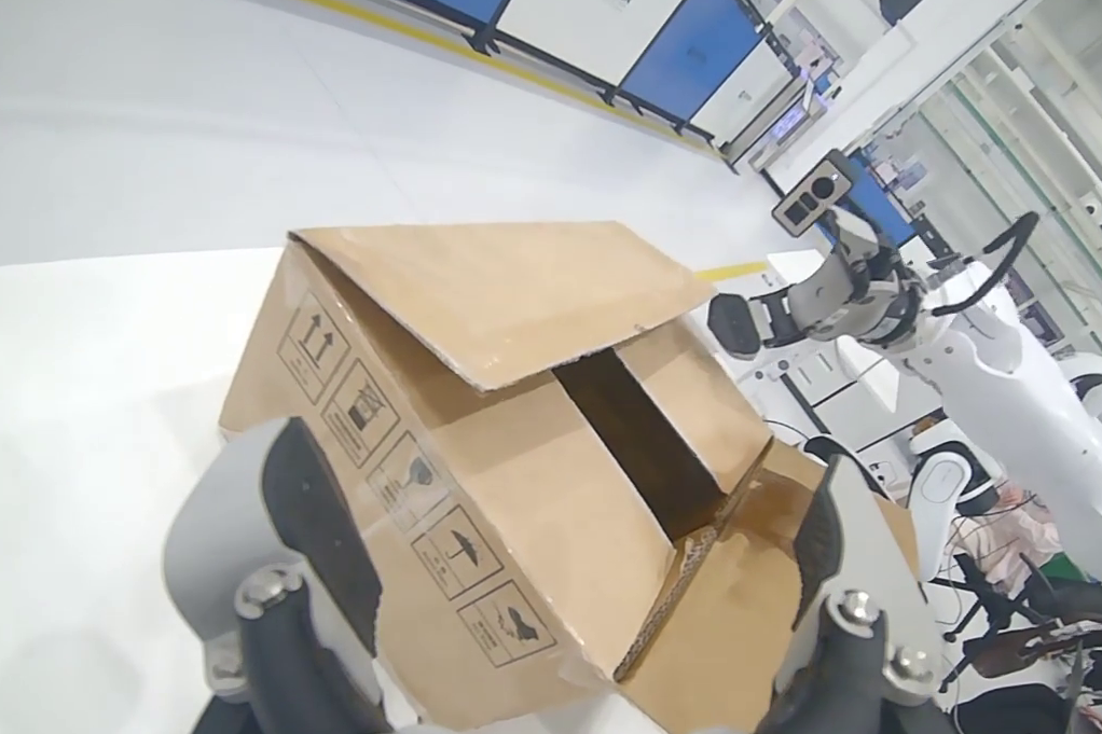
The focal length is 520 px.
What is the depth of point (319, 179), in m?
1.50
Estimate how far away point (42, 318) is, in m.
0.28
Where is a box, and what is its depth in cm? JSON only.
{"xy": [572, 503], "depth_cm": 25.2}
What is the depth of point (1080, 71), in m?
4.00
